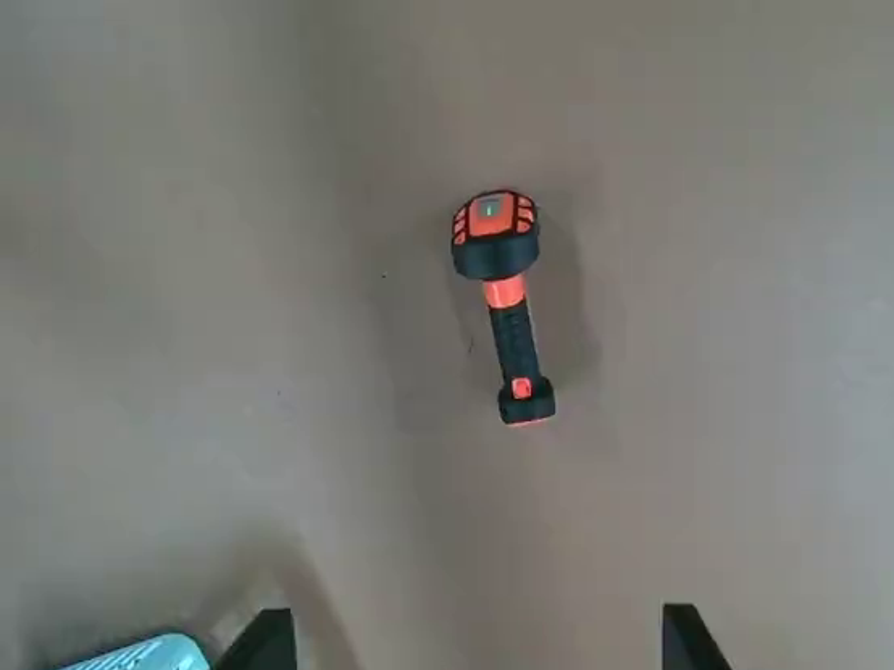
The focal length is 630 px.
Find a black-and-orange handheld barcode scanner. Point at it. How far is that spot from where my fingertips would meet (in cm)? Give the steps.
Where the fingertips would meet: at (484, 609), depth ≈ 15.6 cm
Black-and-orange handheld barcode scanner: at (496, 225), depth ≈ 48.5 cm
Forward = object depth - fingertip depth = 48.5 - 15.6 = 32.9 cm
Right of the fingertips ≈ -0.9 cm
Down from the fingertips ≈ -18.3 cm
Distance = √(forward² + right² + down²) = √(32.9² + (-0.9)² + (-18.3)²) = 37.7 cm
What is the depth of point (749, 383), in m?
0.573
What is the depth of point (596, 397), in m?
0.585
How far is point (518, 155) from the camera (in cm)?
53.6
